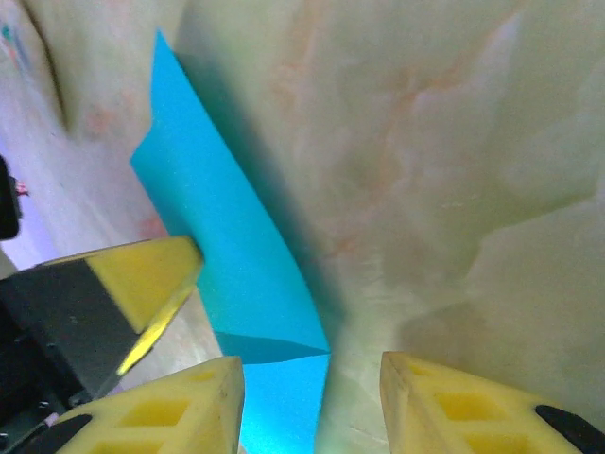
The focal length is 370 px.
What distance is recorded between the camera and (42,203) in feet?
1.692

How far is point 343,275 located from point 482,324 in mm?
37

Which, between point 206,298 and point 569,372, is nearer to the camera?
point 569,372

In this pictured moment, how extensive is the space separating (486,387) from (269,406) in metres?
0.101

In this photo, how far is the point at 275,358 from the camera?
0.135 m

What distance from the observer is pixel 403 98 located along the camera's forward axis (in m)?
0.070

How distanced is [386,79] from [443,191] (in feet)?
0.080

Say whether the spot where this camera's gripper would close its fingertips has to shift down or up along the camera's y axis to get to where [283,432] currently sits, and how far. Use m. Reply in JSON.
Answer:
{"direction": "down", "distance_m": 0.047}

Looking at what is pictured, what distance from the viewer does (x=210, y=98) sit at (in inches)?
4.62

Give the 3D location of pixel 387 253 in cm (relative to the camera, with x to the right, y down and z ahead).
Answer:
(1.9, 0.6, 8.7)

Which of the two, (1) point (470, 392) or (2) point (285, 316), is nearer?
(1) point (470, 392)

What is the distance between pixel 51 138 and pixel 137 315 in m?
0.257

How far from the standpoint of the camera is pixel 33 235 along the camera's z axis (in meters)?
0.654

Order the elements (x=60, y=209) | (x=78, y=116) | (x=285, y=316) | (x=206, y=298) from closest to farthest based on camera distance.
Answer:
(x=285, y=316) → (x=206, y=298) → (x=78, y=116) → (x=60, y=209)

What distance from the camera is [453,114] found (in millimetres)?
64

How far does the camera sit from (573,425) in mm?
58

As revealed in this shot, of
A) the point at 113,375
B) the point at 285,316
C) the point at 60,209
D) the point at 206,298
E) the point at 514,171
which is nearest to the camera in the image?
the point at 514,171

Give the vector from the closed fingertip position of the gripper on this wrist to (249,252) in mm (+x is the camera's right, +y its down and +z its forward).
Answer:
(-20, -28, 31)

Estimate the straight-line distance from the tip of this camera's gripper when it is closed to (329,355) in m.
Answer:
0.024

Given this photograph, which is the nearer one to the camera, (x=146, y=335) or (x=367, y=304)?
(x=367, y=304)

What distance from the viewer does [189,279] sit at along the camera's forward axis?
0.158 meters

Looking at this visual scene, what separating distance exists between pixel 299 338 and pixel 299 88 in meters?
0.077

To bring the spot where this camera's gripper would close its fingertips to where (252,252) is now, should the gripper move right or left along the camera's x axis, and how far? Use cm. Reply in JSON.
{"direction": "left", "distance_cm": 1.9}

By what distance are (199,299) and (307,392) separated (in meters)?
0.083

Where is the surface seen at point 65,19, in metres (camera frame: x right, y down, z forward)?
(-0.122, -0.106, 0.186)

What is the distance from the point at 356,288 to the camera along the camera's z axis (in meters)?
0.099

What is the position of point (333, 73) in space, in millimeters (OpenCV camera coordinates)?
(6, -34, 80)
